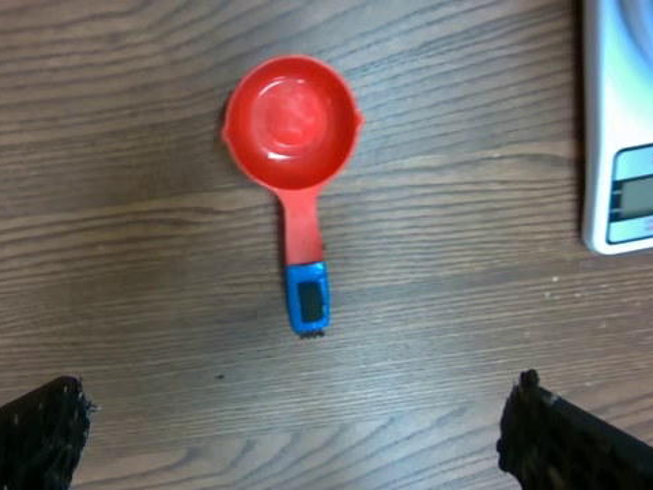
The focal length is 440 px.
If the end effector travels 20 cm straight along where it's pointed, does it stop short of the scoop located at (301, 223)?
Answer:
no
